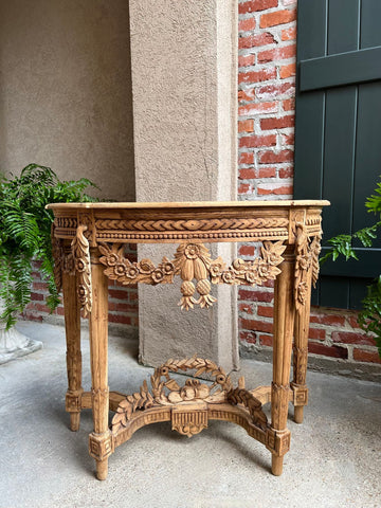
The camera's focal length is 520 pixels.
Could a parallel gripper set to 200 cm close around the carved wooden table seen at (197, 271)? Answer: yes
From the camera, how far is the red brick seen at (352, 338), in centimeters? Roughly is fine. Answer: ~226 cm
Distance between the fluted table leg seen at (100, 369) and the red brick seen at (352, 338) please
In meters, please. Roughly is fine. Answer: ~1.18 m
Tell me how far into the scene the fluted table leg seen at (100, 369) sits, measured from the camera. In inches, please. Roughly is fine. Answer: ~64 in
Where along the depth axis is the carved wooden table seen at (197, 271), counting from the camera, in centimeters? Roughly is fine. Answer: ~152 cm
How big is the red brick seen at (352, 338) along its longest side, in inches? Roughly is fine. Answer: ~7 in
